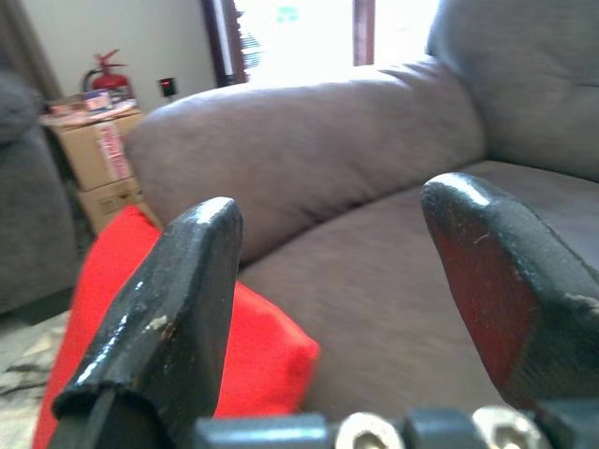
Camera-to-pixel column 452, row 216 range? No need to be exact. Use a full sentence. Answer: The estimated depth of pixel column 452, row 216 from the camera is 9 centimeters.
Pixel column 244, row 362 and pixel column 401, row 189: which of them is farther from the lens? Use a full sentence. Answer: Of pixel column 244, row 362 and pixel column 401, row 189, the one farther from the camera is pixel column 401, row 189.
Check whether the distance from the camera to pixel column 378, row 399 is below 20 centimeters. Answer: no
